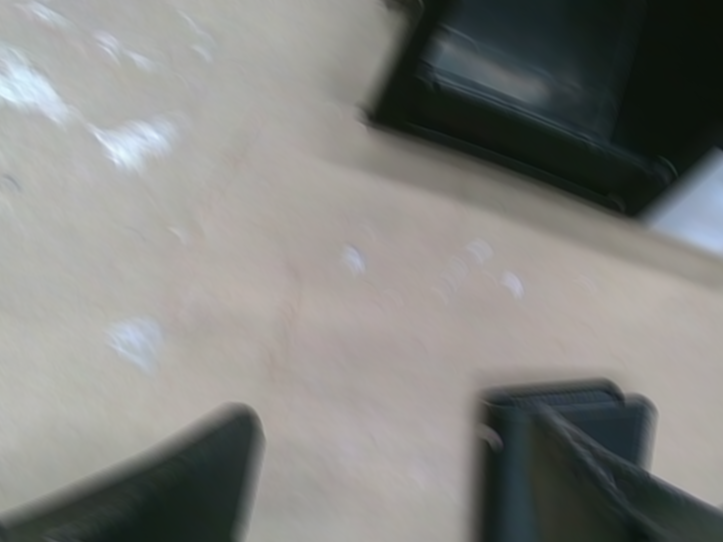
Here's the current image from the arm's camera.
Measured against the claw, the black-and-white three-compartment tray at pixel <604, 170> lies right.
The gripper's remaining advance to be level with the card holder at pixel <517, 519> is 3 cm.
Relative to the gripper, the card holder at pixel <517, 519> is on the right.
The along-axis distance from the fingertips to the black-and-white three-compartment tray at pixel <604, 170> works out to 11 cm.
